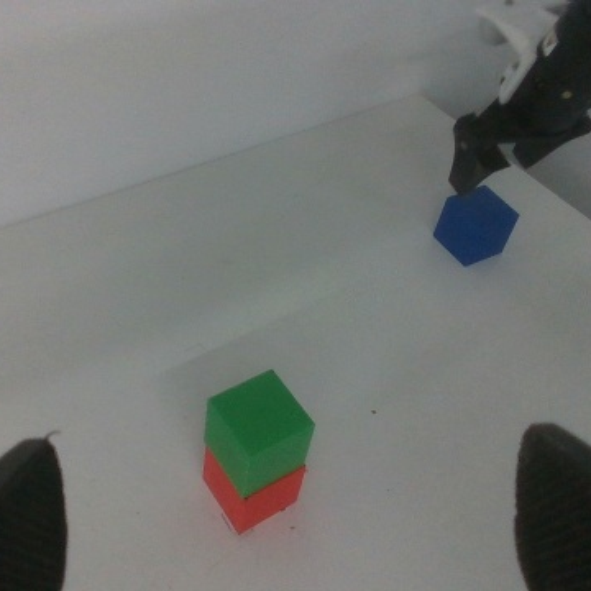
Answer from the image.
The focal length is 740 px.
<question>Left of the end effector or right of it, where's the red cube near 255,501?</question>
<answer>left</answer>
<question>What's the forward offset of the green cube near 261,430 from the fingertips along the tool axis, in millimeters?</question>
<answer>287</answer>
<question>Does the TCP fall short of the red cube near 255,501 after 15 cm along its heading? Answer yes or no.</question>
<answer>yes</answer>
